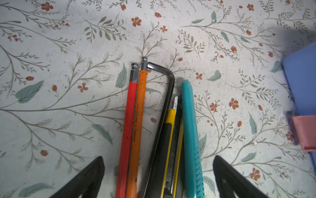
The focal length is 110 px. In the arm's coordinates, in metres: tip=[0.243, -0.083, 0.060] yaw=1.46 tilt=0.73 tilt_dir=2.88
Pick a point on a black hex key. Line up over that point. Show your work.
Black hex key: at (170, 83)
Going straight down, the gripper lands at: (151, 151)
Error right in the picture ~ 0.026 m
Error up in the picture ~ 0.087 m
Picture right, in the arm's axes = (cos(yaw), sin(yaw)) = (cos(1.46), sin(1.46)) = (0.111, 0.994)
Picture up, in the arm's axes = (-sin(yaw), cos(yaw)) = (-0.994, 0.111)
Move = error right * picture right + error up * picture up = 0.026 * (0.111, 0.994) + 0.087 * (-0.994, 0.111) = (-0.084, 0.036) m
Goal = tip + move = (0.243, -0.083) + (-0.084, 0.036) = (0.159, -0.047) m
Distance to move = sqrt((-0.084)**2 + 0.036**2) = 0.091 m
Lined up to begin with (within 0.02 m)? 0.091 >= 0.02, so no
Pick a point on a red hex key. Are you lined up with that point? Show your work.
Red hex key: at (128, 120)
Going straight down, the gripper lands at: (151, 151)
Error right in the picture ~ -0.031 m
Error up in the picture ~ 0.037 m
Picture right, in the arm's axes = (cos(yaw), sin(yaw)) = (cos(1.46), sin(1.46)) = (0.111, 0.994)
Picture up, in the arm's axes = (-sin(yaw), cos(yaw)) = (-0.994, 0.111)
Move = error right * picture right + error up * picture up = -0.031 * (0.111, 0.994) + 0.037 * (-0.994, 0.111) = (-0.040, -0.027) m
Goal = tip + move = (0.243, -0.083) + (-0.040, -0.027) = (0.203, -0.110) m
Distance to move = sqrt((-0.040)**2 + (-0.027)**2) = 0.048 m
Lined up (within 0.02 m)? 0.048 >= 0.02, so no
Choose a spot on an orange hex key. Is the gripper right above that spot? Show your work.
Orange hex key: at (139, 120)
Going straight down, the gripper lands at: (151, 151)
Error right in the picture ~ -0.017 m
Error up in the picture ~ 0.036 m
Picture right, in the arm's axes = (cos(yaw), sin(yaw)) = (cos(1.46), sin(1.46)) = (0.111, 0.994)
Picture up, in the arm's axes = (-sin(yaw), cos(yaw)) = (-0.994, 0.111)
Move = error right * picture right + error up * picture up = -0.017 * (0.111, 0.994) + 0.036 * (-0.994, 0.111) = (-0.038, -0.013) m
Goal = tip + move = (0.243, -0.083) + (-0.038, -0.013) = (0.205, -0.096) m
Distance to move = sqrt((-0.038)**2 + (-0.013)**2) = 0.040 m
Lined up (within 0.02 m)? 0.040 >= 0.02, so no
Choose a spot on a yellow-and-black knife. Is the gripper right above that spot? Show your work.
Yellow-and-black knife: at (170, 128)
Going straight down, the gripper lands at: (151, 151)
Error right in the picture ~ 0.022 m
Error up in the picture ~ 0.027 m
Picture right, in the arm's axes = (cos(yaw), sin(yaw)) = (cos(1.46), sin(1.46)) = (0.111, 0.994)
Picture up, in the arm's axes = (-sin(yaw), cos(yaw)) = (-0.994, 0.111)
Move = error right * picture right + error up * picture up = 0.022 * (0.111, 0.994) + 0.027 * (-0.994, 0.111) = (-0.024, 0.025) m
Goal = tip + move = (0.243, -0.083) + (-0.024, 0.025) = (0.219, -0.058) m
Distance to move = sqrt((-0.024)**2 + 0.025**2) = 0.035 m
Lined up (within 0.02 m)? 0.035 >= 0.02, so no
